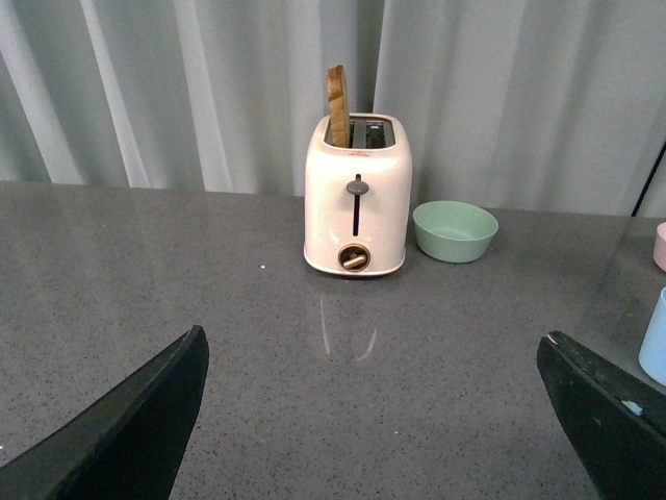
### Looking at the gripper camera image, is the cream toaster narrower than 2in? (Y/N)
N

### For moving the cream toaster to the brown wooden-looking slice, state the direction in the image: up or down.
Up

